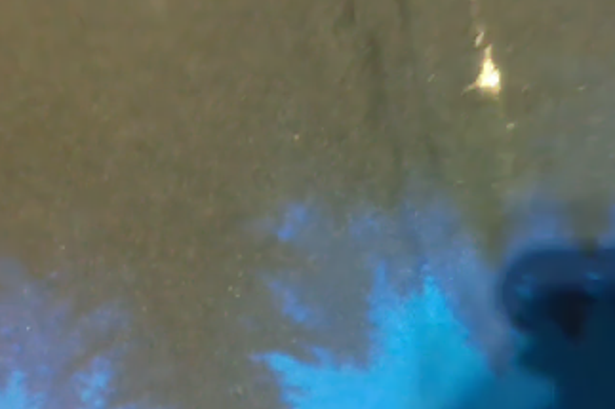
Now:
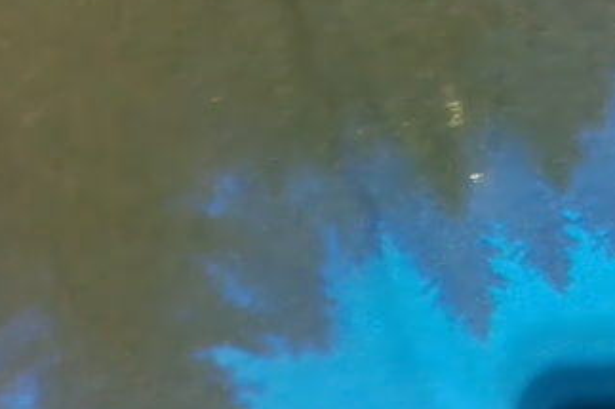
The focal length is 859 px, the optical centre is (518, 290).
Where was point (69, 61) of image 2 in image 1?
[168, 89]
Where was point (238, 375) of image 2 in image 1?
[287, 378]
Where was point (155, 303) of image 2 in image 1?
[222, 308]
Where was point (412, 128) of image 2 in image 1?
[462, 185]
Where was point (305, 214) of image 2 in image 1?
[361, 248]
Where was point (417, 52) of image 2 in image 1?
[476, 120]
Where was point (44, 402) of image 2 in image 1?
[117, 381]
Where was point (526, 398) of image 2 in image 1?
out of view
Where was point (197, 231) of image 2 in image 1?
[265, 251]
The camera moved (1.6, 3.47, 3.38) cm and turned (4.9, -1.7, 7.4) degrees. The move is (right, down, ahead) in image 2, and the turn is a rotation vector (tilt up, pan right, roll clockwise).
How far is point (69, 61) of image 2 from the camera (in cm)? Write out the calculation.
Same point in image 1: (168, 89)
Lens distortion: small
Corrected for the turn = (168, 89) rotated by (-4.9, 1.7, -7.4) degrees = (184, 210)
Disparity in y = 210 - 61 = 149 px
Pixels from centre = 210 - 290 = -80 px
Depth = (focal length * move down - pixels from centre * move ahead) / disparity = (859 * 3.47 - (-80) * 3.38) / 149 = (2980.73 - (-270.4)) / 149 = 3251.13 / 149 = 21.8 cm
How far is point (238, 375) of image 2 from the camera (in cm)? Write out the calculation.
Same point in image 1: (287, 378)
Lens distortion: small
Corrected for the turn = (287, 378) rotated by (-4.9, 1.7, -7.4) degrees = (329, 480)
Disparity in y = 480 - 375 = 105 px
Pixels from centre = 480 - 290 = 190 px
Depth = (focal length * move down - pixels from centre * move ahead) / disparity = (859 * 3.47 - 190 * 3.38) / 105 = (2980.73 - 642.2) / 105 = 2338.53 / 105 = 22.3 cm
